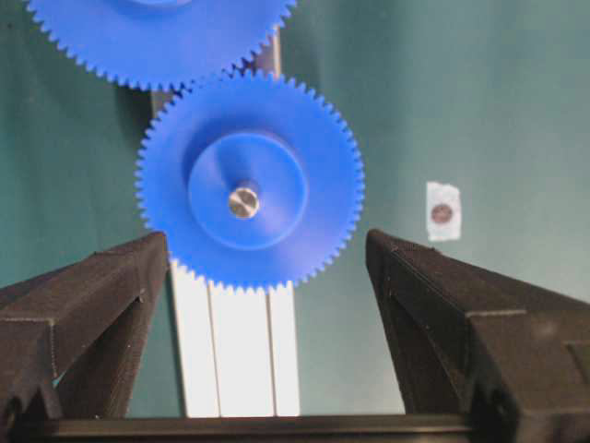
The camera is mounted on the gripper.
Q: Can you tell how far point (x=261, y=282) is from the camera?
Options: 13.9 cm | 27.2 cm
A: 27.2 cm
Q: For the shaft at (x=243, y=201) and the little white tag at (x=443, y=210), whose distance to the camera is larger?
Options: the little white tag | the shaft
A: the little white tag
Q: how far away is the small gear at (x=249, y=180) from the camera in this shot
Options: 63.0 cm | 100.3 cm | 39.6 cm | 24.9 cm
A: 24.9 cm
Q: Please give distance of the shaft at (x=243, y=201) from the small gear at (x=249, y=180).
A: 1.8 cm
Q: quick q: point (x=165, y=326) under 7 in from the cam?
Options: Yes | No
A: No
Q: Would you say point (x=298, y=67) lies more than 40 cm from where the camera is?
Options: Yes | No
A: No
